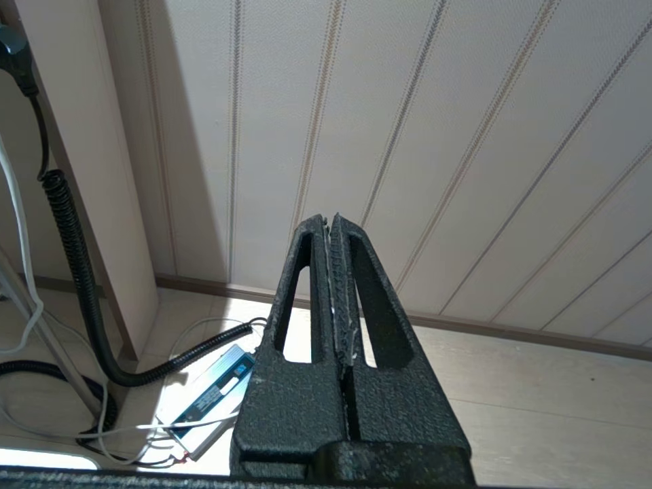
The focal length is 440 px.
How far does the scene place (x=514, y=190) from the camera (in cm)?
70.1

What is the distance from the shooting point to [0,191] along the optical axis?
0.739 m

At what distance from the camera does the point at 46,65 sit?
0.404 m

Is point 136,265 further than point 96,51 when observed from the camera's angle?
Yes

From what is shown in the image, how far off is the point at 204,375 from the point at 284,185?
0.423 m

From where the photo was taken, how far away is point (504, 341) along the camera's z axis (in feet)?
3.450

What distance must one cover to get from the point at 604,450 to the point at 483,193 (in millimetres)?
636

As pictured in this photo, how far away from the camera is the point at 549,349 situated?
105.9 cm

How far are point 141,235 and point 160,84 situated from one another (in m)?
0.308

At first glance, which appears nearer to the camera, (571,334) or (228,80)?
(228,80)

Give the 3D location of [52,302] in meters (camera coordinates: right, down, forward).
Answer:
(-0.641, 0.136, 0.960)

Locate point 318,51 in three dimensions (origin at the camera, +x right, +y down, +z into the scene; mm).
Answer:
(-12, -252, 569)

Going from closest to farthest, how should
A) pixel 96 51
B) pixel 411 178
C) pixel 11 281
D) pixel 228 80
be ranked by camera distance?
1. pixel 11 281
2. pixel 96 51
3. pixel 228 80
4. pixel 411 178

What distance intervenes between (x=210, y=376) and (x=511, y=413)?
25.07 inches

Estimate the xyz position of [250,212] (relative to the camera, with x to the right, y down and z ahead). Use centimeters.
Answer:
(-14.7, -6.2, 82.1)

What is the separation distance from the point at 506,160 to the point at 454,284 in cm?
32.3

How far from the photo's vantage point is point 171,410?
0.834 metres

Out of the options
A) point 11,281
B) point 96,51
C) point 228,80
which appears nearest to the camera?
point 11,281

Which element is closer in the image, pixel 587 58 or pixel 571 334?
pixel 587 58

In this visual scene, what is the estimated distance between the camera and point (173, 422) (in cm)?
79.7

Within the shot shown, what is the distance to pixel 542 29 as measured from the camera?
20.37 inches

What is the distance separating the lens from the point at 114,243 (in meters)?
0.661

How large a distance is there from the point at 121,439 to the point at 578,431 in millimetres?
928
